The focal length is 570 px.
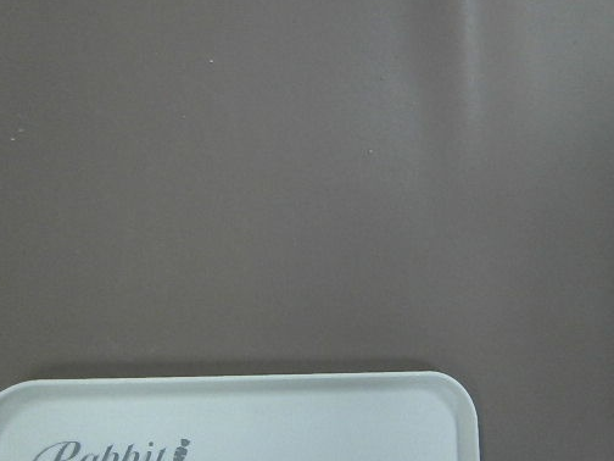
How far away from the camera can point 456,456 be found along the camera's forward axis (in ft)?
1.245

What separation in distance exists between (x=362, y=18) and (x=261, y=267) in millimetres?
202

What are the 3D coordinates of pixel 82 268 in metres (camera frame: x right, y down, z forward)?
(-0.135, 0.023, 0.341)

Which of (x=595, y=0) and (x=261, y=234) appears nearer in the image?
(x=261, y=234)

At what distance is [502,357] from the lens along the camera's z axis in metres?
0.405

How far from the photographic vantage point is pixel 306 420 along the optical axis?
1.172 feet

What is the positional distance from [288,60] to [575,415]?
0.332m

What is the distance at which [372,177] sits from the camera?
404 mm

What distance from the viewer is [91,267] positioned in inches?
13.49

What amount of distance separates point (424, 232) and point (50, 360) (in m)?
0.257

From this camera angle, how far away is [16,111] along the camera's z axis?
1.141ft

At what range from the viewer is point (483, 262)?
0.415m

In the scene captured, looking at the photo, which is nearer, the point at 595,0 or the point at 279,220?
the point at 279,220

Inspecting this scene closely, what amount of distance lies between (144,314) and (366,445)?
165mm

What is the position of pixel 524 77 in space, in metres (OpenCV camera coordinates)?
(0.174, -0.122, 0.456)

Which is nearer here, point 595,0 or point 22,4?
point 22,4

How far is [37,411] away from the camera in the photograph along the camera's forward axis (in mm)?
318

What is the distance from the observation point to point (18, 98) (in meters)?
0.350

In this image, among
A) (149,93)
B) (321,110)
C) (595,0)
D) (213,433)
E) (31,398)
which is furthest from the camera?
(595,0)

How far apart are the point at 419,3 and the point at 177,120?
21.1 centimetres

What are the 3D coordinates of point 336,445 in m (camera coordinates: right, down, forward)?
(0.019, 0.138, 0.359)

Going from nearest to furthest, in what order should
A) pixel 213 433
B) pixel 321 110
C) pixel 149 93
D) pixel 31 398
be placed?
pixel 31 398 < pixel 213 433 < pixel 149 93 < pixel 321 110

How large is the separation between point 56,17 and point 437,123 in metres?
0.269
